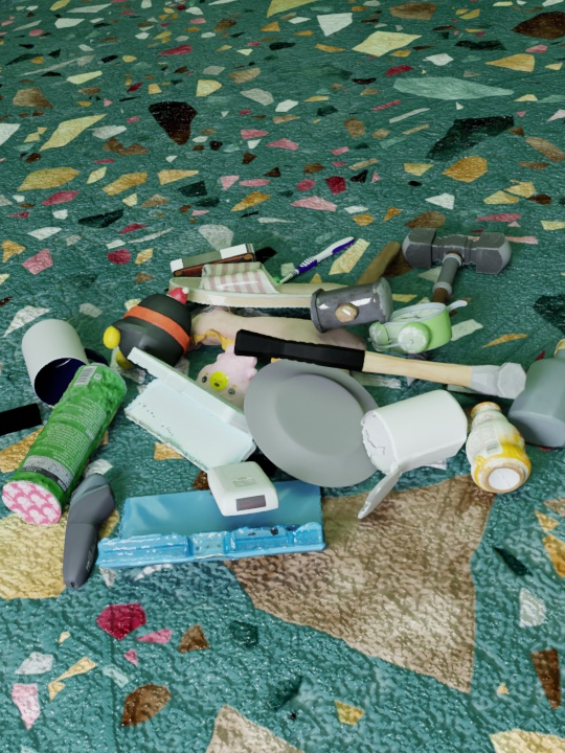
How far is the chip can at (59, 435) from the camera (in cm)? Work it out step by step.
Opposite edges: (114, 371), (21, 518)
Real span across the line of sight ≈ 21.0 cm
Span in the image = √((114 - 21)² + (518 - 371)²) = 174 px
Focal length ≈ 960 px
Distance from the camera = focal length × real span / span in the image = 960 × 21.0 / 174 = 115.9 cm
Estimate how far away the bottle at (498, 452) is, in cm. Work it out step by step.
Opposite edges: (482, 402), (507, 493)
Real span across the line of sight ≈ 10.4 cm
Span in the image = √((507 - 482)² + (493 - 402)²) = 94 px
Distance from the camera = focal length × real span / span in the image = 960 × 10.4 / 94 = 106.2 cm
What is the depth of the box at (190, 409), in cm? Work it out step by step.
Opposite edges: (129, 358), (256, 445)
Real span across the line of sight ≈ 18.7 cm
Span in the image = √((256 - 129)² + (445 - 358)²) = 154 px
Distance from the camera = focal length × real span / span in the image = 960 × 18.7 / 154 = 116.6 cm
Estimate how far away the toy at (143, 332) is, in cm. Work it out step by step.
Opposite edges: (104, 333), (190, 332)
Real span across the line of sight ≈ 11.6 cm
Span in the image = √((190 - 104)² + (333 - 332)²) = 86 px
Distance from the camera = focal length × real span / span in the image = 960 × 11.6 / 86 = 129.5 cm
